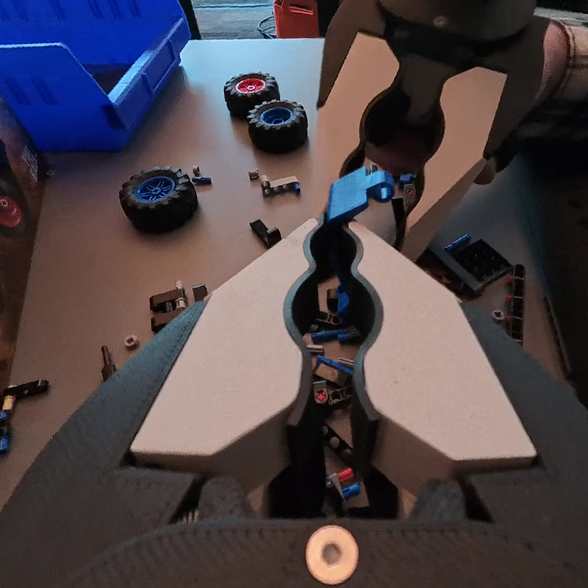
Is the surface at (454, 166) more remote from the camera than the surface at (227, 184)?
nope
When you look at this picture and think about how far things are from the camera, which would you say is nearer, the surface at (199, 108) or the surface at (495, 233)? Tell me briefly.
Looks like the surface at (495, 233).
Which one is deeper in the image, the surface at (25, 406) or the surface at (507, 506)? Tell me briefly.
The surface at (25, 406).
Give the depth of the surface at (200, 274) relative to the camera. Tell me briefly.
Its depth is about 30.4 centimeters.
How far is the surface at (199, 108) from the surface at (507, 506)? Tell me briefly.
approx 46.8 centimeters
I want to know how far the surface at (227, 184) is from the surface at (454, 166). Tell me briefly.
I'd say 23.7 centimeters.
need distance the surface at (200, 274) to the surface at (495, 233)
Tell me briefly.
Just about 21.7 centimeters.
